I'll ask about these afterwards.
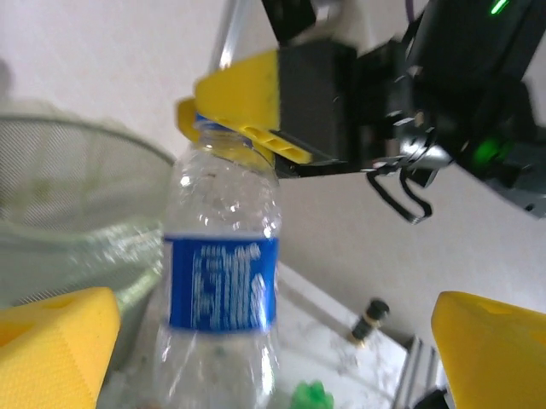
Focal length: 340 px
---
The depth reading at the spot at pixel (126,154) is 466mm.
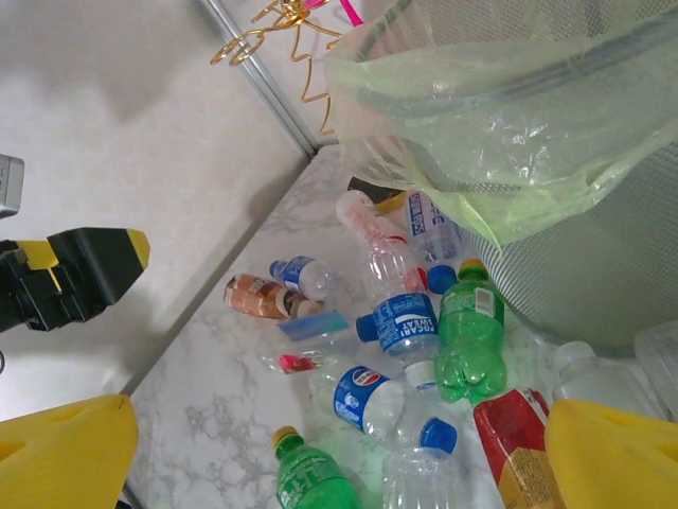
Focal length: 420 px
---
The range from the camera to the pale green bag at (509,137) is 178mm.
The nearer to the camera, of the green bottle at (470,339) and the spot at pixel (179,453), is the green bottle at (470,339).
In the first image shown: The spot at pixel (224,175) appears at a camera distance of 154mm.
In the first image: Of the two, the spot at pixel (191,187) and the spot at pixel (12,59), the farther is the spot at pixel (12,59).
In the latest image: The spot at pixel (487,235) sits 266mm from the camera.
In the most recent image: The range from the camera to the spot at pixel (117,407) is 86mm.
